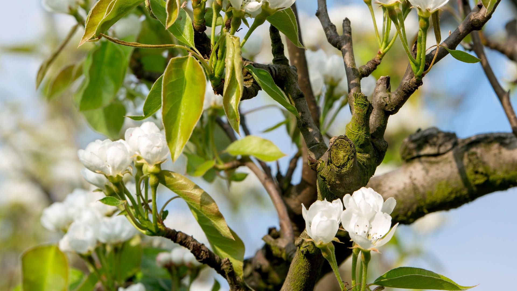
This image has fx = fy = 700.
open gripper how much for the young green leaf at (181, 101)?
2.0 centimeters.
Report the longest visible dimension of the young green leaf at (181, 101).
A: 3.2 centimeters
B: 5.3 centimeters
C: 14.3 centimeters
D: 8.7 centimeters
B
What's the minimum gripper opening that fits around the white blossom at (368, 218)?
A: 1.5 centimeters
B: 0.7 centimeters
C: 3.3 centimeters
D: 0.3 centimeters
C
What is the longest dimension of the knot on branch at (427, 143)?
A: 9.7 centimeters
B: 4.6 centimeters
B
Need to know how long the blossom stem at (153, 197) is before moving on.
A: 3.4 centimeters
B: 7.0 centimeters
A
